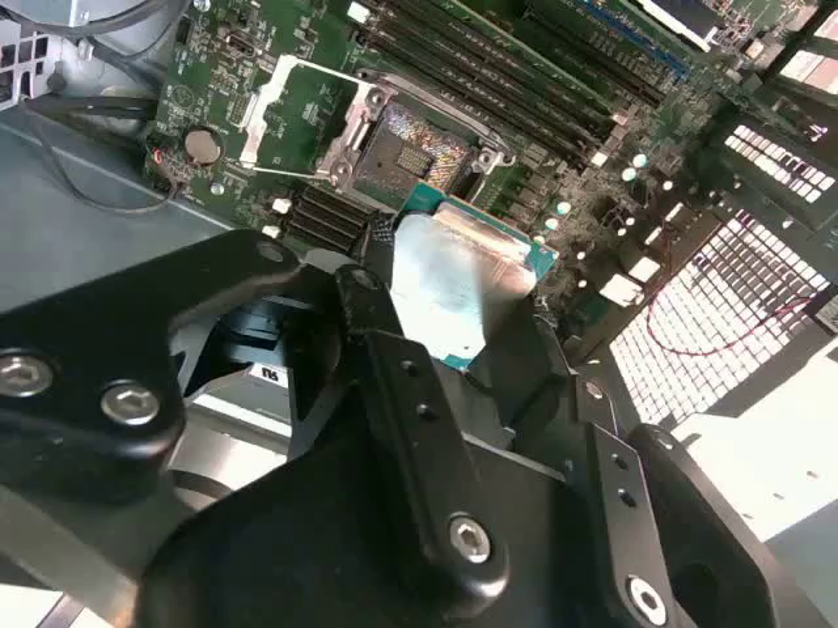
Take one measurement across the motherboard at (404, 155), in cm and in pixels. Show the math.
Physical size ≈ 31.0 cm
Edges: (148, 155), (689, 155)
Apparent size = 689 - 148 = 541 px
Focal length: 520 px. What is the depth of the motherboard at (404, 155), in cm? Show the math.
Distance = focal length * physical size / apparent size = 520 * 31.0 / 541 = 29.8 cm
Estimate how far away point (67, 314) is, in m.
0.068
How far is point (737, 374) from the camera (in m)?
0.240
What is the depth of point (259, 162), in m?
0.311
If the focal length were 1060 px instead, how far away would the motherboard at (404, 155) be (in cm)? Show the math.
Distance = focal length * physical size / apparent size = 1060 * 31.0 / 541 = 60.7 cm
